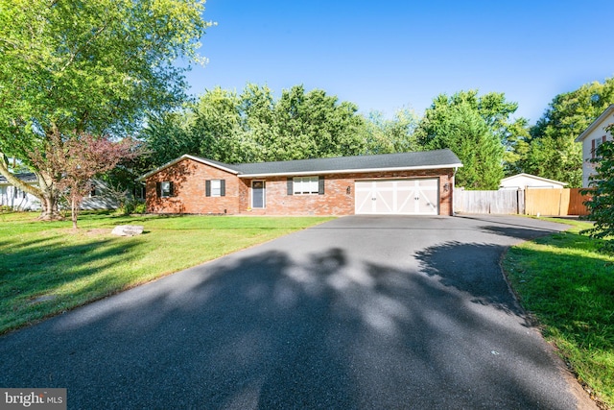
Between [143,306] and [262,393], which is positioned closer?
[262,393]

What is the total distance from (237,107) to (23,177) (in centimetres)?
2401

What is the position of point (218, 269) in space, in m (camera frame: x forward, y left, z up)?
(5.31, 1.71, -1.24)

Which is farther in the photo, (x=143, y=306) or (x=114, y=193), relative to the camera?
(x=114, y=193)

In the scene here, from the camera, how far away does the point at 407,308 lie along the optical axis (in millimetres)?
3439

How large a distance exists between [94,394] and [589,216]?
5435mm

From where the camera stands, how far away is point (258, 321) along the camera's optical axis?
3156mm

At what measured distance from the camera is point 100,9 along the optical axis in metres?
14.4

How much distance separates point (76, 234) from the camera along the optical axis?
9.53 metres

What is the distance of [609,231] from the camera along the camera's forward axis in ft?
11.1

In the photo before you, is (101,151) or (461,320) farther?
(101,151)

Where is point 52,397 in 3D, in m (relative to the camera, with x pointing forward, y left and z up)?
(2.05, 1.90, -1.44)

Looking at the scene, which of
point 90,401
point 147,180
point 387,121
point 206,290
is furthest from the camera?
point 387,121

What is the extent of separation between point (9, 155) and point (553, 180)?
1683 inches

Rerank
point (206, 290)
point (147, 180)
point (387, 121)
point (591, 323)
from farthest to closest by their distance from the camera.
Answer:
point (387, 121)
point (147, 180)
point (206, 290)
point (591, 323)

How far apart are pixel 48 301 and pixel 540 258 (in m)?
8.45

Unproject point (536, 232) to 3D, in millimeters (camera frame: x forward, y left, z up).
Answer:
(9125, -7596, -920)

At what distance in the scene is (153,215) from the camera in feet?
62.7

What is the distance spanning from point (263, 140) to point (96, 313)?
28.8 m

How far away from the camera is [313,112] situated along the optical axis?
31234 mm

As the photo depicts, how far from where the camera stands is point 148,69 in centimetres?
1820

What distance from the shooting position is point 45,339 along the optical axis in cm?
282

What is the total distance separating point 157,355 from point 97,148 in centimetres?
1061
